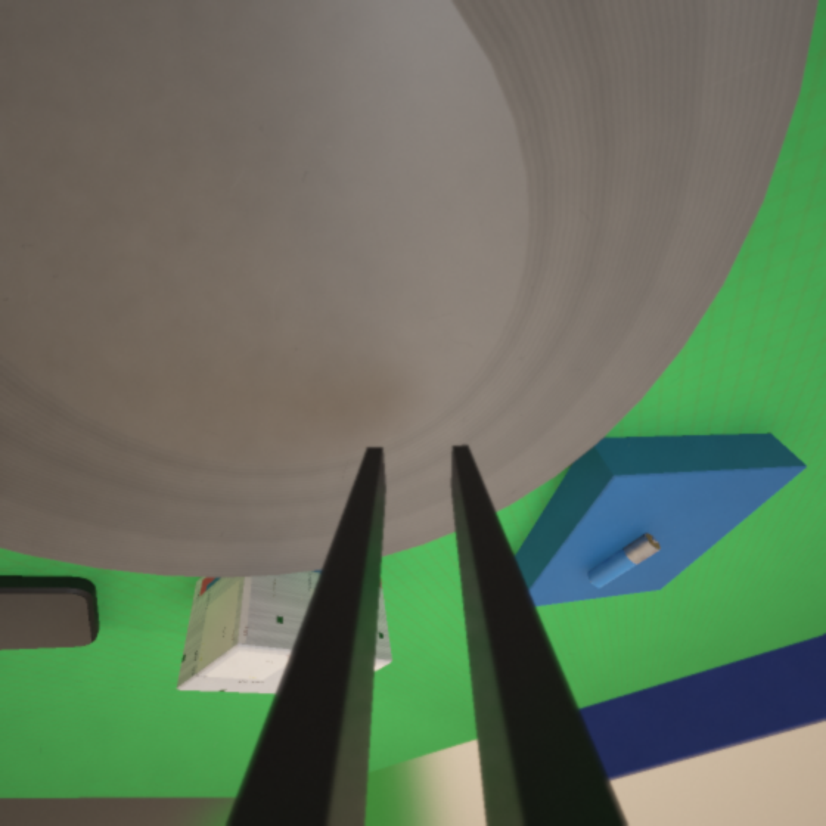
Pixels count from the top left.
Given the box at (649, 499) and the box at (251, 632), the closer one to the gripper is the box at (251, 632).
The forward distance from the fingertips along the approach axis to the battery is 6.1 cm.
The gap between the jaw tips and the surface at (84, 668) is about 30.3 cm.
